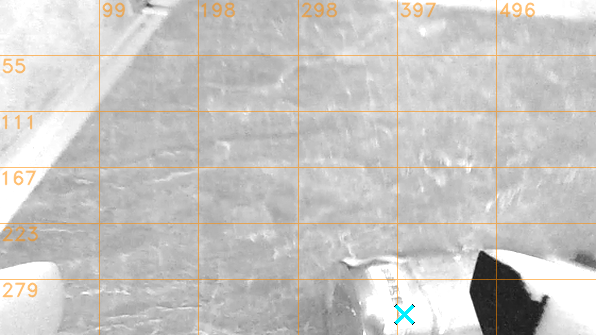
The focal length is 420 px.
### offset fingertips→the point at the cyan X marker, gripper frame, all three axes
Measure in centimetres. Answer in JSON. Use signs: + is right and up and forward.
{"right_cm": 5.7, "up_cm": -7.3, "forward_cm": 4.9}

